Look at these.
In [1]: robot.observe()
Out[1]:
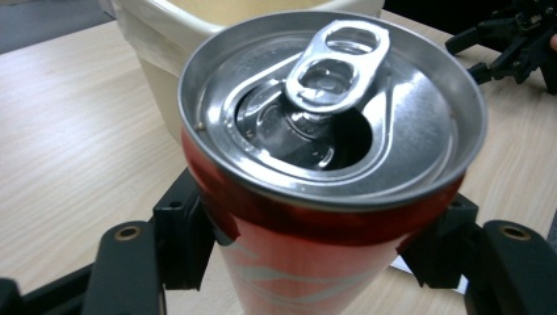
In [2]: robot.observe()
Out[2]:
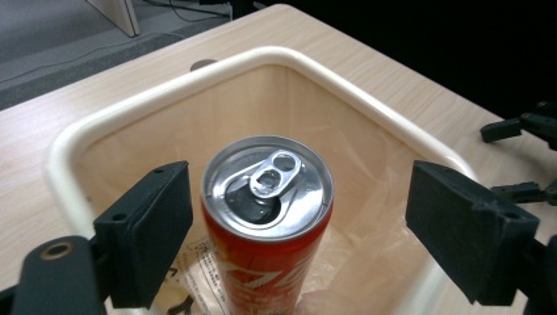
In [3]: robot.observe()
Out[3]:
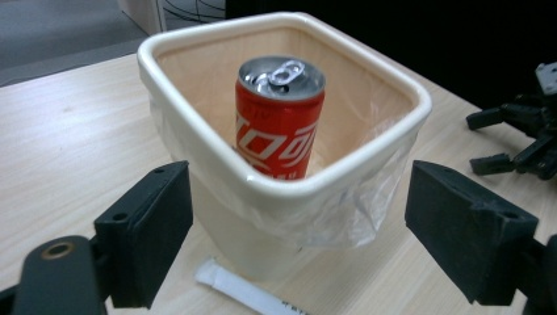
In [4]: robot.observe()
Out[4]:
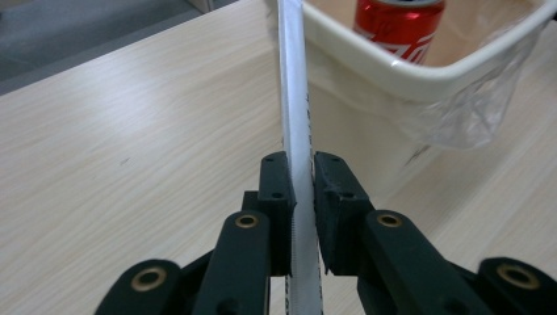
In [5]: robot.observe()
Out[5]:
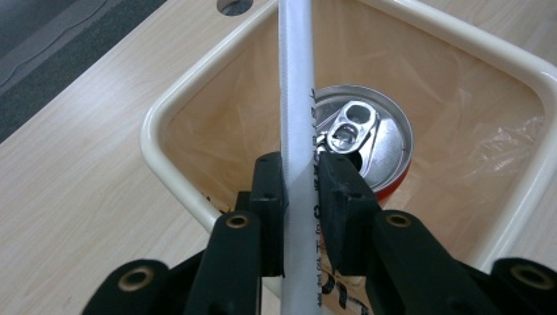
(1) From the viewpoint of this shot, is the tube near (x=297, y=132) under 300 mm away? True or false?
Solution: True.
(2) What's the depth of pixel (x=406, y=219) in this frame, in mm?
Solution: 70
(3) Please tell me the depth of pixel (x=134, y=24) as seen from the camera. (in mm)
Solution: 1299
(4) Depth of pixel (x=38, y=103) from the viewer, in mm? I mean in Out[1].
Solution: 317
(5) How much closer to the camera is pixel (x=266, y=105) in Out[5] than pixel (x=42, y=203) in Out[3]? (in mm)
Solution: 57
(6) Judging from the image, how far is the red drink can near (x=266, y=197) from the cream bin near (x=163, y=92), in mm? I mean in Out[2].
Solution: 86
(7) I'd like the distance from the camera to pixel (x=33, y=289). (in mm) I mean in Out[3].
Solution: 50
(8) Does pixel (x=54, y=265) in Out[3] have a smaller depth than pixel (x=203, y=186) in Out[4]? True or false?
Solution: True.
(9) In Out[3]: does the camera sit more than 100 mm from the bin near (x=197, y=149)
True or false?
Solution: True.
